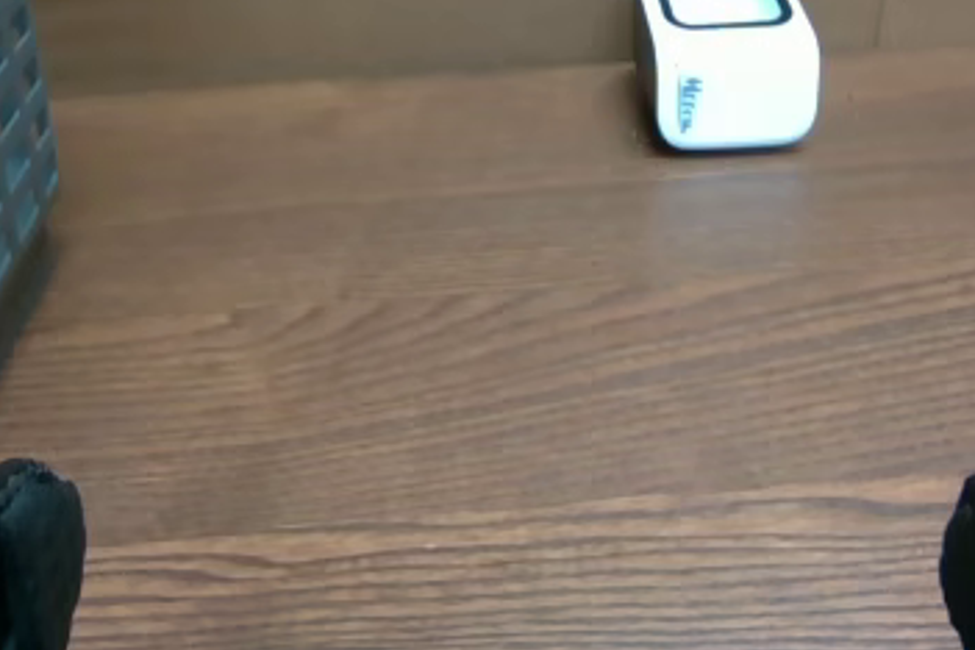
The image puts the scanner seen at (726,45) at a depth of 48 cm.
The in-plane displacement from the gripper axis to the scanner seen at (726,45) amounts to 12 cm right and 7 cm down.
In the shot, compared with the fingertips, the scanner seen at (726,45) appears higher.
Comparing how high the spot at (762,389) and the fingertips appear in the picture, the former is higher.
